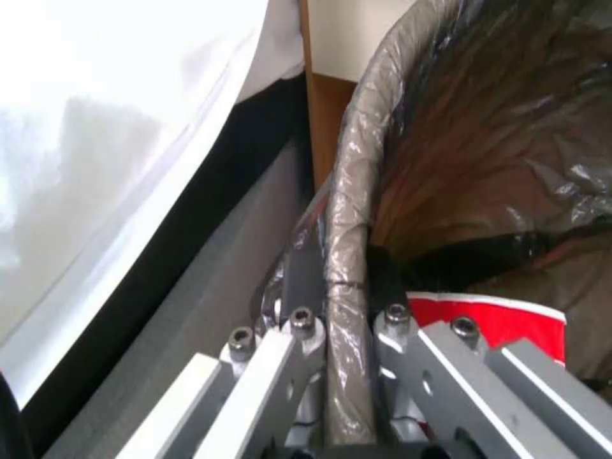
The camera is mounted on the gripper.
Need depth of the surface at column 303, row 173 from the camera.
66.5 cm, roughly.
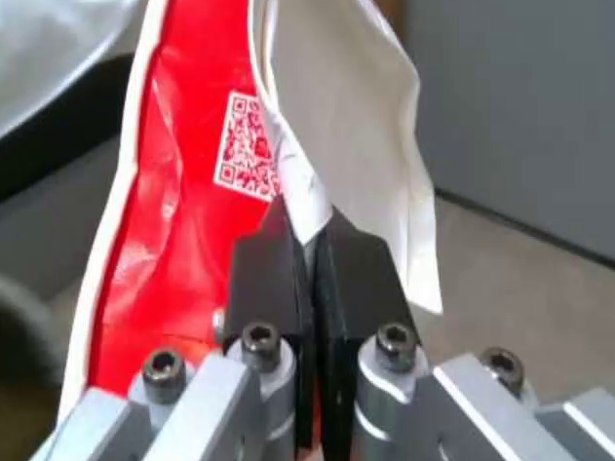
Need depth of the surface at column 471, row 86 from the camera.
113.4 cm, roughly.
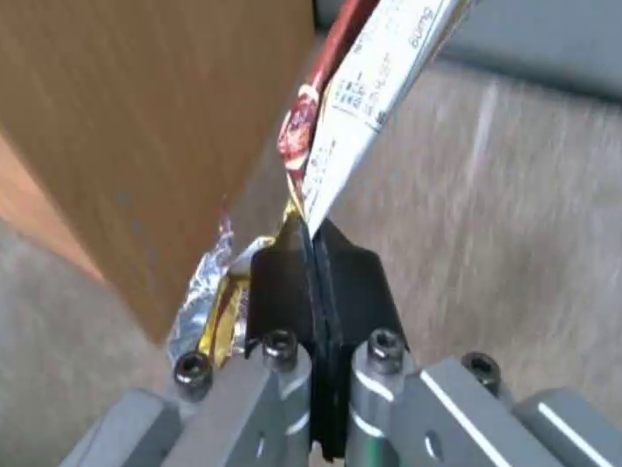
Need depth of the surface at column 497, row 272 from the camera.
30.9 cm, roughly.
